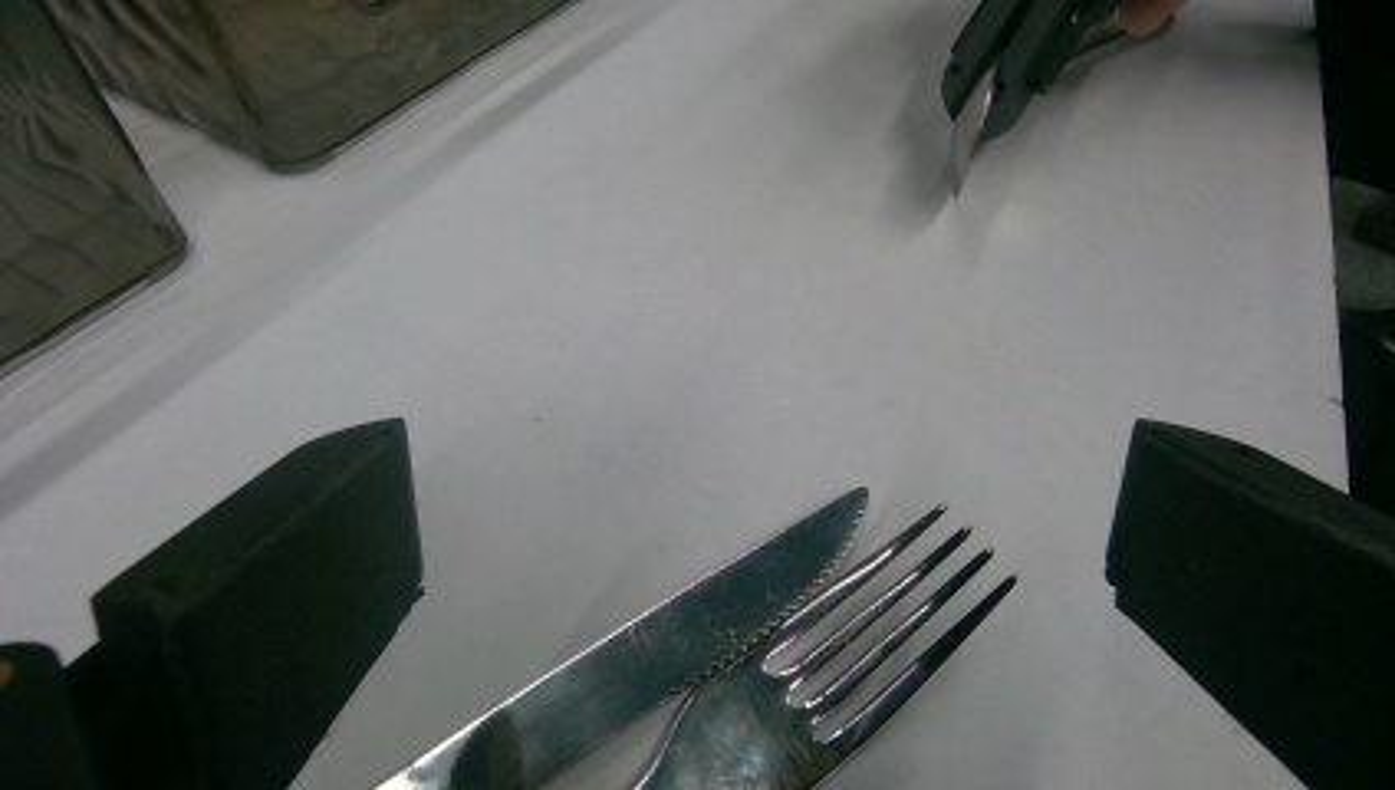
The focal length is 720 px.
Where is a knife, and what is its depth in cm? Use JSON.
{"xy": [676, 646], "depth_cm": 12.5}
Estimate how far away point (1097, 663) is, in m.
0.133
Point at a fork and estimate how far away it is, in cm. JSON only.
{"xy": [758, 735], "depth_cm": 11.9}
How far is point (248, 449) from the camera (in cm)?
14.4
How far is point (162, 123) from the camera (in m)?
0.204
